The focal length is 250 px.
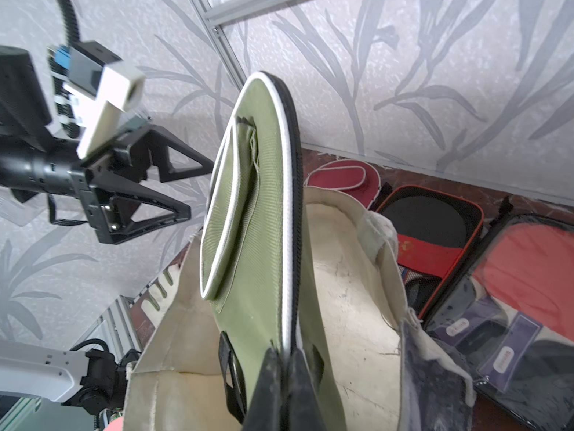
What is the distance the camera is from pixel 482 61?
1.281ft

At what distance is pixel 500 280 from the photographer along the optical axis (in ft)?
1.242

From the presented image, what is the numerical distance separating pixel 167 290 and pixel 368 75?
0.704m

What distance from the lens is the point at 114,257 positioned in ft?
2.421

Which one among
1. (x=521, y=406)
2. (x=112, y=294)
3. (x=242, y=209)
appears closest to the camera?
(x=242, y=209)

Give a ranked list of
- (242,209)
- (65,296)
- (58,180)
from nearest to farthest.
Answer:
(242,209) → (58,180) → (65,296)

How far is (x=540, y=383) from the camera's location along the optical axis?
305 mm

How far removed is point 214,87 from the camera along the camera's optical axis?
77.6 cm

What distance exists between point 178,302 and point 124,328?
581 mm

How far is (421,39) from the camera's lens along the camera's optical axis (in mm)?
422

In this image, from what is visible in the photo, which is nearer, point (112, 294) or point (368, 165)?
point (368, 165)

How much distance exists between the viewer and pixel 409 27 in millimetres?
420

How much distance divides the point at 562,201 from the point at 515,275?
17.5cm

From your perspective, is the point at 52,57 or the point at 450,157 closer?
the point at 52,57

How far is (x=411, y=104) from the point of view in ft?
1.690

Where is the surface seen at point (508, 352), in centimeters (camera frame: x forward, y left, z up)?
(32.9, -29.0, -16.8)

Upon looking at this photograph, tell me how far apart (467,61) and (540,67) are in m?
0.089

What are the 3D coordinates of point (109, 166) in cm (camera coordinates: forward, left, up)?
(24.0, 17.5, 4.4)

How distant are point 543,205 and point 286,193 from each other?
0.560 m

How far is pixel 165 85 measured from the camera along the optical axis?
68.7 cm

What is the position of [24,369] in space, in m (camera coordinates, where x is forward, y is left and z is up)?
(0.367, 0.402, -0.221)

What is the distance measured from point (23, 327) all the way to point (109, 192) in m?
0.748

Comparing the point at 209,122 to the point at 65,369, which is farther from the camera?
the point at 209,122
